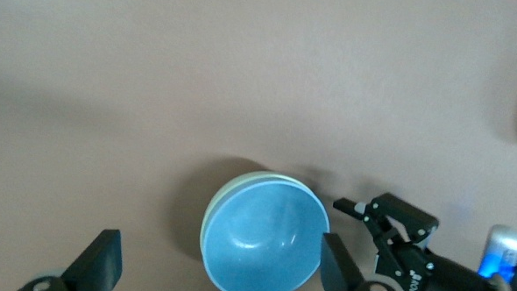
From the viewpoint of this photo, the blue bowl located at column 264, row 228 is 38.7 centimetres away.
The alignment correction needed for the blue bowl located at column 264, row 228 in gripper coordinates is 3.4 centimetres right and 7.8 centimetres down.
